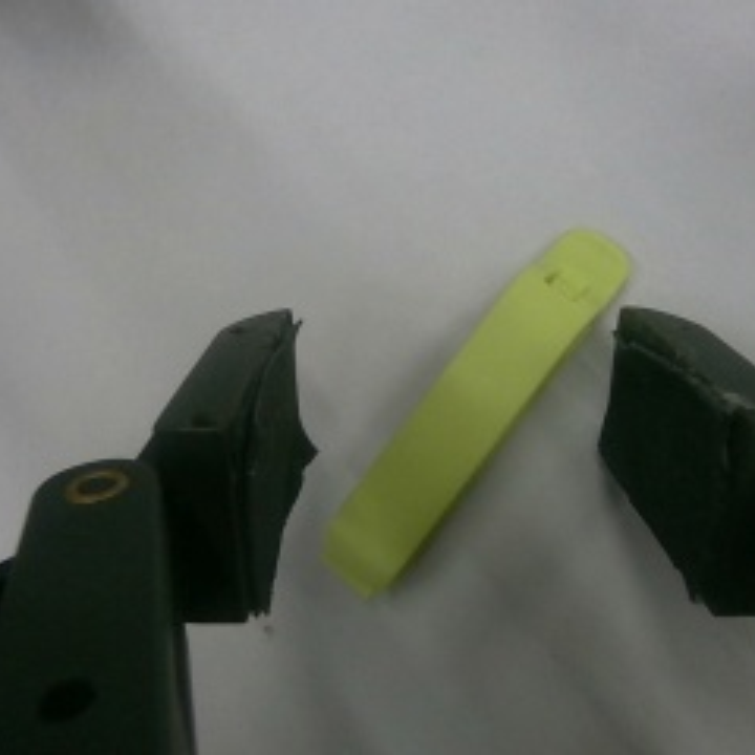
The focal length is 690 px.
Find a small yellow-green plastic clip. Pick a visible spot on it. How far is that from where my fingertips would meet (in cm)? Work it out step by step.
Where the fingertips would meet: at (458, 417), depth ≈ 11.2 cm
Small yellow-green plastic clip: at (533, 328), depth ≈ 10.1 cm
Ahead = object depth - fingertip depth = 10.1 - 11.2 = -1.1 cm
Right of the fingertips ≈ 1.0 cm
Down from the fingertips ≈ -1.4 cm
Straight-line distance = sqrt(ahead^2 + right^2 + down^2) = sqrt((-1.1)^2 + 1.0^2 + (-1.4)^2) = 2.0 cm
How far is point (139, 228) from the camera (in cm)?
13.2
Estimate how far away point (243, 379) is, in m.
0.079
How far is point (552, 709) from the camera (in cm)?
10.3
